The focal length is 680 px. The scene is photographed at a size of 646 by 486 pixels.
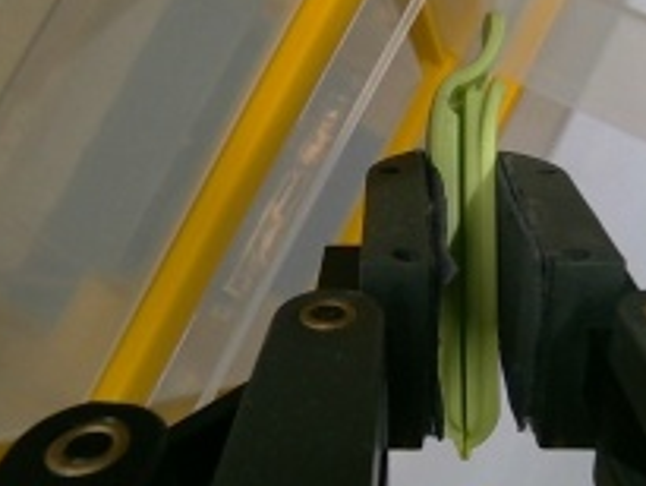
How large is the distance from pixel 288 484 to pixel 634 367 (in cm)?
3.7

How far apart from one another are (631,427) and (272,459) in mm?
40

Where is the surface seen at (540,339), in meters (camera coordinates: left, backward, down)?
(-0.026, -0.080, 0.012)

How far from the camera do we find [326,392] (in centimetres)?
6.4

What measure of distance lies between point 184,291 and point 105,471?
0.08 m

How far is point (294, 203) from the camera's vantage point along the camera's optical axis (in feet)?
0.58

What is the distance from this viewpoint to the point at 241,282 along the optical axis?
167 mm

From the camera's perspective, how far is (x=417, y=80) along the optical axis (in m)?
0.22

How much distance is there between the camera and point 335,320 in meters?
0.07

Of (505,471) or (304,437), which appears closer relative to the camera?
(304,437)

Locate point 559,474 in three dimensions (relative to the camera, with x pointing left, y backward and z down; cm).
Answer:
(-10.7, -30.3, 10.5)

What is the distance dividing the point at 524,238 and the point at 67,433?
5.5 centimetres

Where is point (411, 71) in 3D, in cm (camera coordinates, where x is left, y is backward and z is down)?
(-2.8, -21.0, -5.4)

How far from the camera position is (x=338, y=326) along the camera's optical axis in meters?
0.07

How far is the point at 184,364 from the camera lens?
6.08 inches

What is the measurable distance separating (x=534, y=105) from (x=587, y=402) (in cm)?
26.9

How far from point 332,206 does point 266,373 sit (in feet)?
0.45

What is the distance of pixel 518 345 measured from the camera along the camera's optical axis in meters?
0.09

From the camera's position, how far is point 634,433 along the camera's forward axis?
0.07 meters
